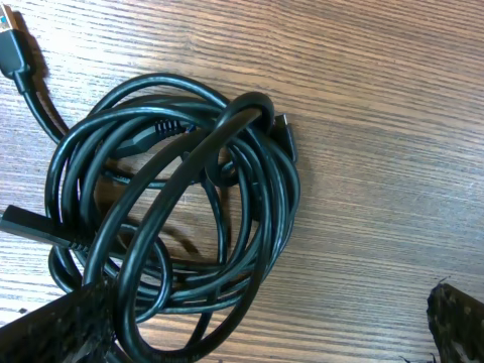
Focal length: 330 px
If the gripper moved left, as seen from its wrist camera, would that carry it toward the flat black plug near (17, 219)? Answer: yes
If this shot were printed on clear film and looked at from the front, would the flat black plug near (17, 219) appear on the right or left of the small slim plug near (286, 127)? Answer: left
